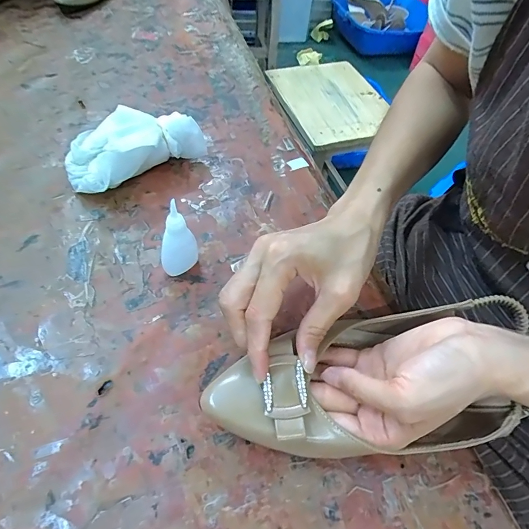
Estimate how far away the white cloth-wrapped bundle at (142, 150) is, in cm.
38.6
